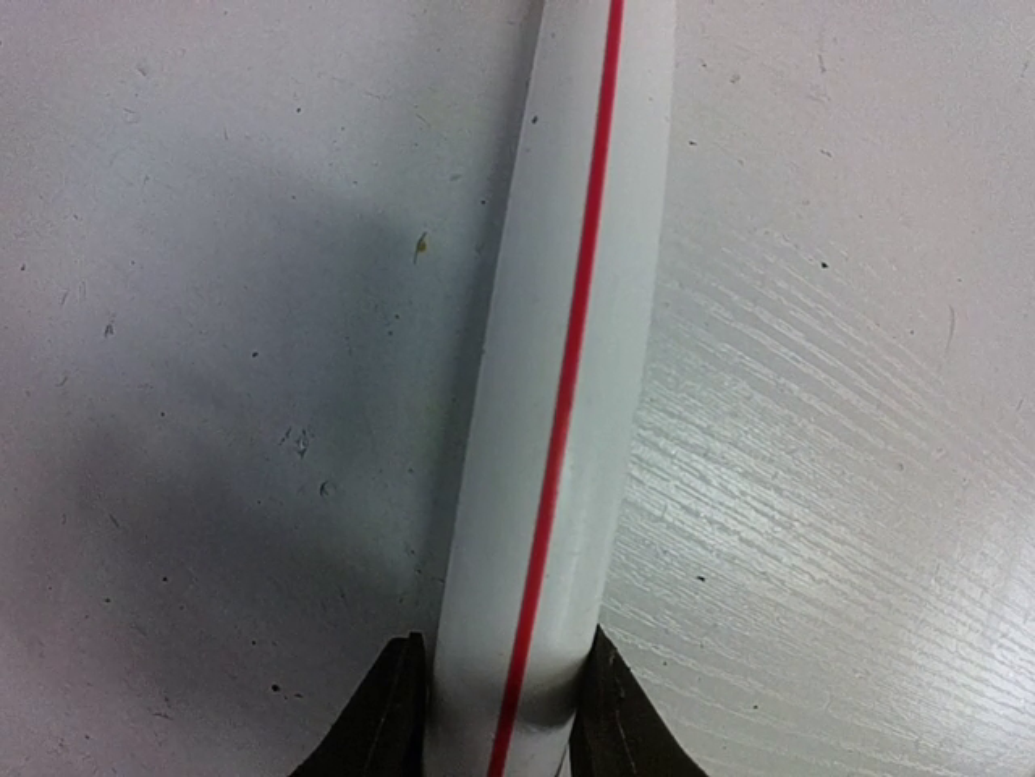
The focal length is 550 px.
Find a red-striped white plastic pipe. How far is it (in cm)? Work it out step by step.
Pixel: (570, 316)
Edges: (480, 377), (636, 402)
Apparent size = sqrt((636 - 480)**2 + (402 - 377)**2) = 158 px
True size ~ 2.7 cm
Distance from the camera = focal length * true size / apparent size = 550 * 2.7 / 158 = 9.4 cm
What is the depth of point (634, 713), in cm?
6.5
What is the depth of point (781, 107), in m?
0.098
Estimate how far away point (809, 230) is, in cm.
9.6
